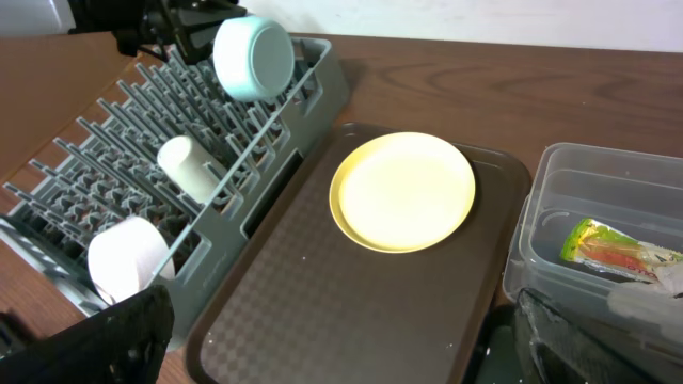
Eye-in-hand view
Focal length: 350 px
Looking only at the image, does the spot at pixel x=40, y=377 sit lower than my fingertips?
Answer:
yes
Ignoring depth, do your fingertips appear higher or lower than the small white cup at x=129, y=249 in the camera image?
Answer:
lower
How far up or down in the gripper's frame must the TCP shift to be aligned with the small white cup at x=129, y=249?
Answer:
15.5 centimeters down
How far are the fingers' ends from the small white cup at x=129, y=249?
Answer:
38.7 centimeters
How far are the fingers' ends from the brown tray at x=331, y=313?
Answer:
31.9 centimeters
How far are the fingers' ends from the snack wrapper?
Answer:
35.2 centimeters
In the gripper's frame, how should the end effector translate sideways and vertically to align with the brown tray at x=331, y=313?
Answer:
1.0 centimeters left and 22.1 centimeters down
